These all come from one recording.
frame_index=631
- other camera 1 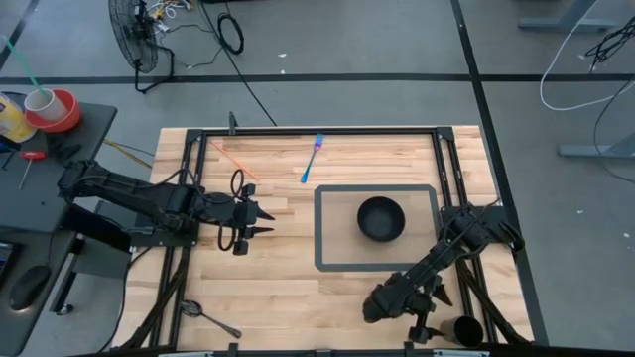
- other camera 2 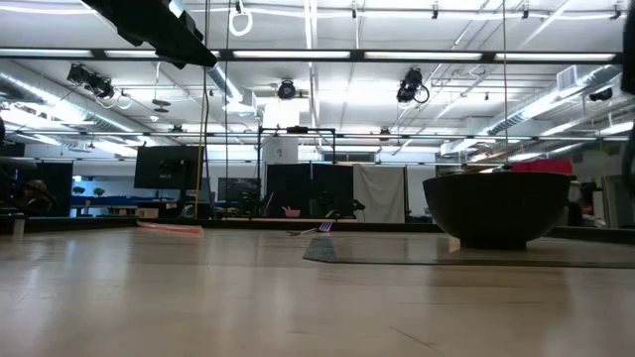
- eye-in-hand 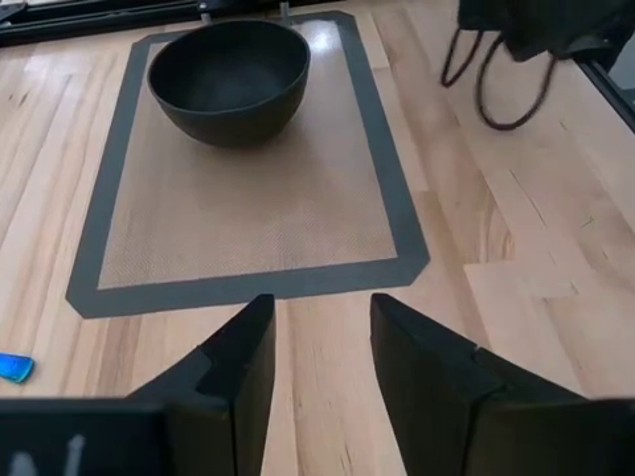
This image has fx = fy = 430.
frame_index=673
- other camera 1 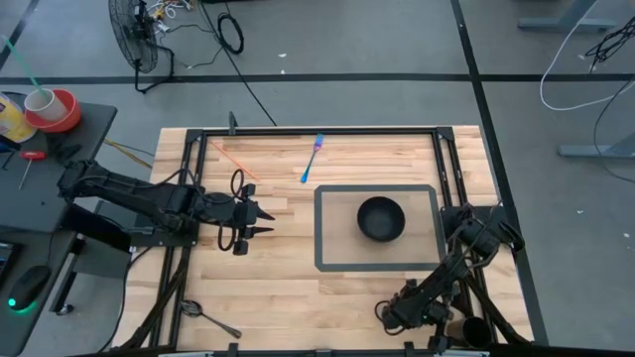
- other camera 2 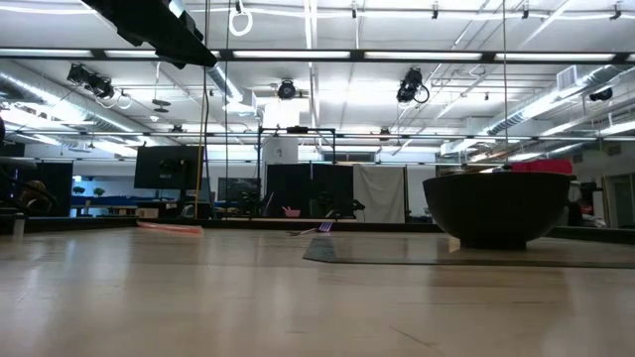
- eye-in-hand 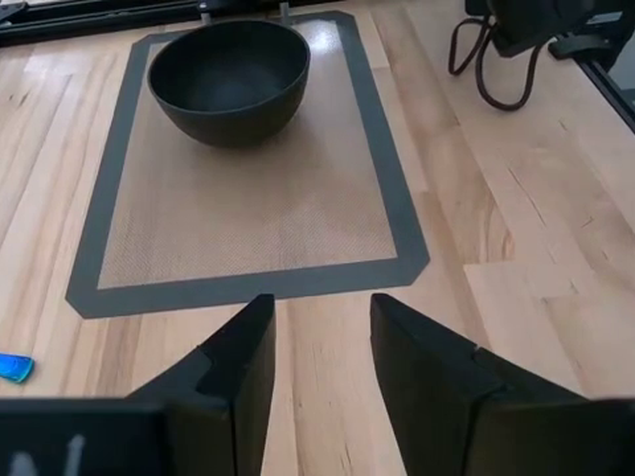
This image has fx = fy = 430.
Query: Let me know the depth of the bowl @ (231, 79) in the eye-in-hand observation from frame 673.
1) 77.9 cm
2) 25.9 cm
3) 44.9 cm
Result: 3) 44.9 cm
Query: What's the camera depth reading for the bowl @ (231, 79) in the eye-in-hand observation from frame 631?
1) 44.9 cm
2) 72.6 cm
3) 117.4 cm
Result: 1) 44.9 cm
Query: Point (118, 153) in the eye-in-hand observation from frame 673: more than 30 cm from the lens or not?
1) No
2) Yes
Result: 2) Yes
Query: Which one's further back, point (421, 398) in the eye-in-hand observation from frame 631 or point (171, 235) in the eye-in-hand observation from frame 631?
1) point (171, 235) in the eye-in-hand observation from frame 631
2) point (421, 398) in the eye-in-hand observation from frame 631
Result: 1) point (171, 235) in the eye-in-hand observation from frame 631
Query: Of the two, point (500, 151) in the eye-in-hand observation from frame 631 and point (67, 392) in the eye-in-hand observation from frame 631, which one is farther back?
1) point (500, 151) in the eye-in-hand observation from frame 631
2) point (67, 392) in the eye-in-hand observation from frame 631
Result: 1) point (500, 151) in the eye-in-hand observation from frame 631
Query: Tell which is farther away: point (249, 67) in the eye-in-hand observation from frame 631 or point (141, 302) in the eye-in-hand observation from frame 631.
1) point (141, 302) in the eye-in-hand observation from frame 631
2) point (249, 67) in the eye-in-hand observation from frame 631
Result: 2) point (249, 67) in the eye-in-hand observation from frame 631
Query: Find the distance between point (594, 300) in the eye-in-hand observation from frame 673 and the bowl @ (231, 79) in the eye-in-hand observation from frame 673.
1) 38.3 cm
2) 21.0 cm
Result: 1) 38.3 cm
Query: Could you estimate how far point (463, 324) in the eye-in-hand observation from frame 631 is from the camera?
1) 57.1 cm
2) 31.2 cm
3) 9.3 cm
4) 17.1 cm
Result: 2) 31.2 cm
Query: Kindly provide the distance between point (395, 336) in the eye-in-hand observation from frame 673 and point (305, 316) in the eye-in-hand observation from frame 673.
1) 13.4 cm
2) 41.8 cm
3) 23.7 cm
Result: 3) 23.7 cm
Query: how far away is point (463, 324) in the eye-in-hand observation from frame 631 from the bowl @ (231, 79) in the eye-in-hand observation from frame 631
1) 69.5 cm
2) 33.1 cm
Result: 2) 33.1 cm
